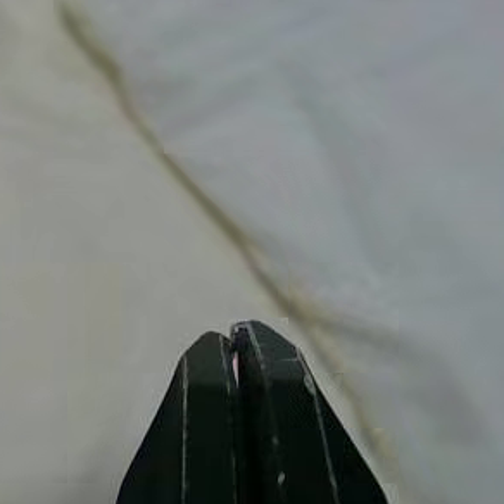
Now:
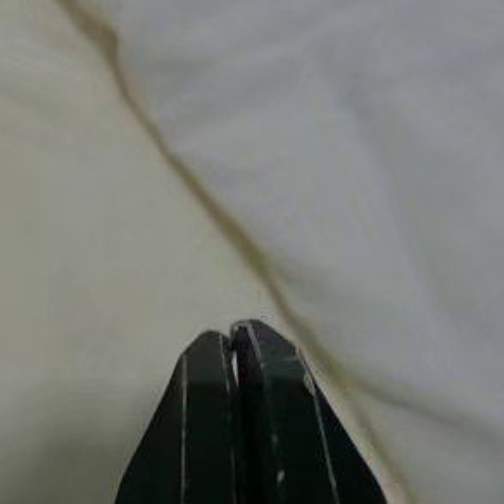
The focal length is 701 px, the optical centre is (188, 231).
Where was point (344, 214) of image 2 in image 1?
[298, 192]
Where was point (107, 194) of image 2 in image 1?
[116, 188]
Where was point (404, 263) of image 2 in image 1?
[344, 225]
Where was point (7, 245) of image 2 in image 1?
[41, 230]
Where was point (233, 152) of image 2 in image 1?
[214, 150]
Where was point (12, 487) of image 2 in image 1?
[51, 400]
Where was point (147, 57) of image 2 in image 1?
[143, 81]
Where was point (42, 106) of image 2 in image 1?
[64, 124]
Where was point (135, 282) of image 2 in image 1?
[139, 252]
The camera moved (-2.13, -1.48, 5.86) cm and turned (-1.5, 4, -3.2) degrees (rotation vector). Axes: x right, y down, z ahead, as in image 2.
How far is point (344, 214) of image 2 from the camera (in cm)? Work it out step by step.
Match in image 1: (298, 192)
Lens distortion: small
Corrected for the turn = (298, 192) rotated by (1.5, -4, 3.2) degrees = (251, 179)
Shift in x = 251 − 344 = -93 px
Pixels from centre = 251 − 188 = 63 px
Depth = (focal length × move right − pixels from centre × move ahead) ÷ shift = (701 × (-2.13) − 63 × 5.86) ÷ (-93) = (-1493.13 − 369.18) ÷ (-93) = -1862.31 ÷ (-93) = 20.0 cm
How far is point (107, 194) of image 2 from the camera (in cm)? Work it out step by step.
Match in image 1: (116, 188)
Lens distortion: small
Corrected for the turn = (116, 188) rotated by (1.5, -4, 3.2) degrees = (69, 164)
Shift in x = 69 − 107 = -38 px
Pixels from centre = 69 − 188 = -119 px
Depth = (focal length × move right − pixels from centre × move ahead) ÷ shift = (701 × (-2.13) − (-119) × 5.86) ÷ (-38) = (-1493.13 − (-697.34)) ÷ (-38) = -795.79 ÷ (-38) = 20.9 cm
